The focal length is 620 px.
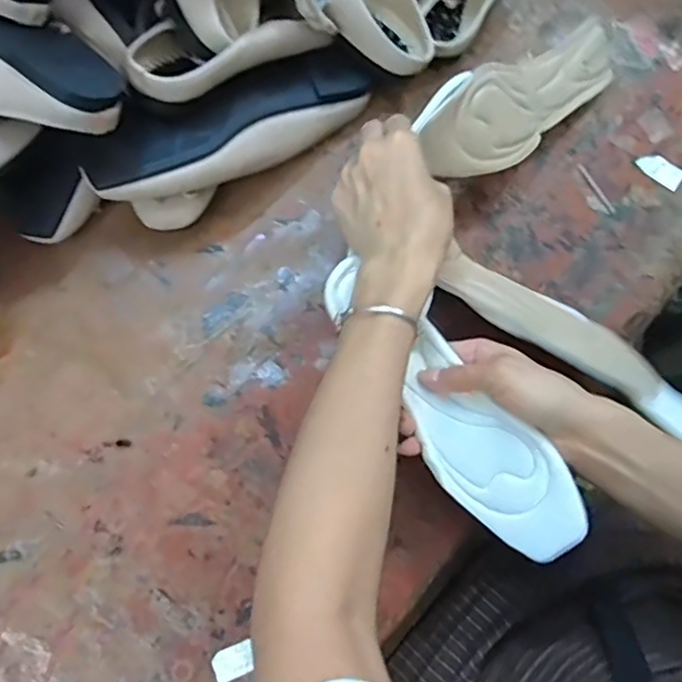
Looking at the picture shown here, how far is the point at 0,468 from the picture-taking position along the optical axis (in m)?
0.462

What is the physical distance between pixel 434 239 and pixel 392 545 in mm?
228

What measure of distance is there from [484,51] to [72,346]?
435 millimetres

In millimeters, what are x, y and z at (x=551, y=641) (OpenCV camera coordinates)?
(159, 227, 464)

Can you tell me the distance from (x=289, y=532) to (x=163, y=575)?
19.4cm

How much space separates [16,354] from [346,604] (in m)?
0.340

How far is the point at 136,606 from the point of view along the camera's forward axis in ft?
1.477

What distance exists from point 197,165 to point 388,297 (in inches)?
7.61

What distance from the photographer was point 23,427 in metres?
0.468

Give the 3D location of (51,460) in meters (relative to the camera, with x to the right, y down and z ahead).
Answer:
(-0.218, 0.090, 0.465)

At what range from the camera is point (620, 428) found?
0.392 metres

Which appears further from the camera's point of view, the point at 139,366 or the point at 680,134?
the point at 680,134

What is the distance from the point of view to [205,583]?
0.452 m

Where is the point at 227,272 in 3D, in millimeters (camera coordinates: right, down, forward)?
(-92, -56, 503)

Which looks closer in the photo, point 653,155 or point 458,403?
point 458,403

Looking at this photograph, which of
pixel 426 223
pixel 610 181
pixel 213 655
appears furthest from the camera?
pixel 610 181

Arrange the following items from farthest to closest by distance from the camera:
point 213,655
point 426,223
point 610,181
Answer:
point 610,181 > point 213,655 > point 426,223

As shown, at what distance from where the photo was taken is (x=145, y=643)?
44.6cm

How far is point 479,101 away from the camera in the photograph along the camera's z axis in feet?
1.489

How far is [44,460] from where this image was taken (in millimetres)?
465

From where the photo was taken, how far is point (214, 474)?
46.8 cm

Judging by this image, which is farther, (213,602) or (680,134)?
(680,134)

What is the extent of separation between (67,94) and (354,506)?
1.009ft
